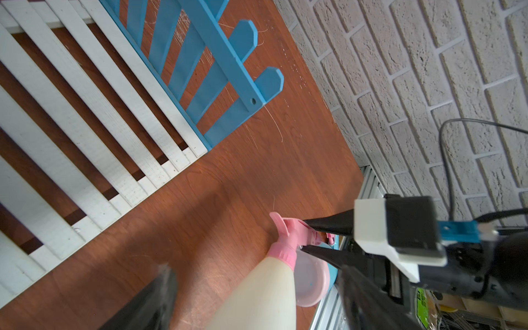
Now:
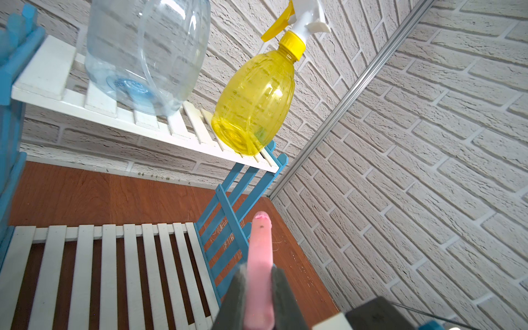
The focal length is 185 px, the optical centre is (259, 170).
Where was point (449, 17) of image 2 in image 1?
out of view
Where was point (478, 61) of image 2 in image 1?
out of view
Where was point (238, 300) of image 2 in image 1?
on the gripper
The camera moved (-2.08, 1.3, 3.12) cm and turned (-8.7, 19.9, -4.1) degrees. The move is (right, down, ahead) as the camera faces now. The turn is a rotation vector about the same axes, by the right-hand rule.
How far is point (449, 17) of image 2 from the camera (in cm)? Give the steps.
Match in image 1: out of view, so can't triangulate
Depth by eye ≈ 55.7 cm
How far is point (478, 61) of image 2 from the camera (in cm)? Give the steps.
Match in image 1: out of view, so can't triangulate
Depth by eye ≈ 50.3 cm
